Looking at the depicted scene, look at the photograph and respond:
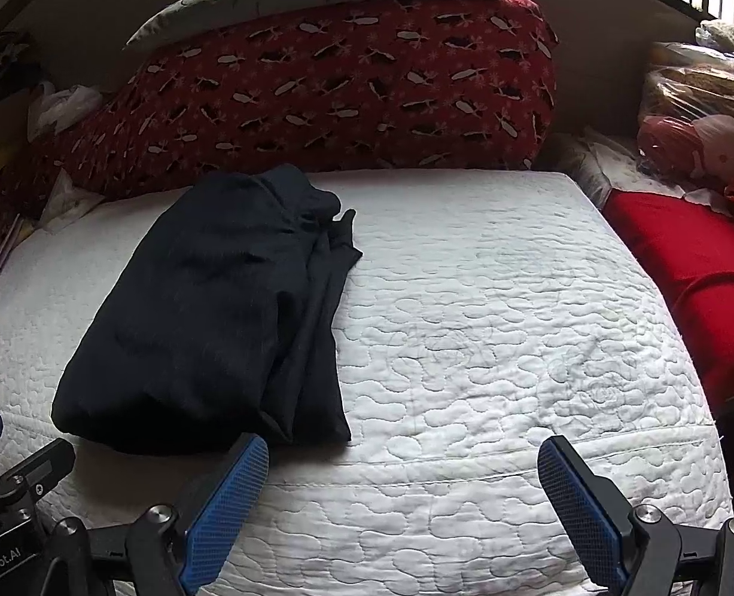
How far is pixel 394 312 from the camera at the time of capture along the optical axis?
11.99 inches

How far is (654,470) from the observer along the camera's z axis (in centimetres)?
17.5

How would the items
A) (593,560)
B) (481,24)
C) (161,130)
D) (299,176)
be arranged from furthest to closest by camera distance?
(161,130), (481,24), (299,176), (593,560)

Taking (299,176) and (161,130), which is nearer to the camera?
(299,176)

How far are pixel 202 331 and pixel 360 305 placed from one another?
143 millimetres

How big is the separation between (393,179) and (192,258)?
1.086 ft

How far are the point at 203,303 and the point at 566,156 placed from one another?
2.550ft

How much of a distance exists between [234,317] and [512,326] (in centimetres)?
20.9

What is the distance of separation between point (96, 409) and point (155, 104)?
0.619m

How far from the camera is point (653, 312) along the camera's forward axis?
0.290 meters

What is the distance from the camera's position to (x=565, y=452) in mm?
87

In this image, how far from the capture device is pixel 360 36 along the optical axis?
0.479 meters

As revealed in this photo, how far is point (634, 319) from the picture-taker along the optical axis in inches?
10.97

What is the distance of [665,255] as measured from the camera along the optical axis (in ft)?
1.308

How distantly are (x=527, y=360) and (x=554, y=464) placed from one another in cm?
17.9

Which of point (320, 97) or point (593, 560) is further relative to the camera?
point (320, 97)

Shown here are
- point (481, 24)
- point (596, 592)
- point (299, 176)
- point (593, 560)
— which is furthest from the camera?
point (481, 24)

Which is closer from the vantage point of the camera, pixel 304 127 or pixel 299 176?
pixel 299 176

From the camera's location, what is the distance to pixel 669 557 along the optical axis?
0.040m

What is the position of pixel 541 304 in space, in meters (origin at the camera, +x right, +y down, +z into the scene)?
(0.151, 0.004, 0.296)

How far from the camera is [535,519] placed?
17.4 centimetres

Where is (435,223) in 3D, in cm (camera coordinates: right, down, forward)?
(7.5, -8.5, 40.3)

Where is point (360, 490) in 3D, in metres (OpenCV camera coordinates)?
(-0.006, 0.115, 0.200)
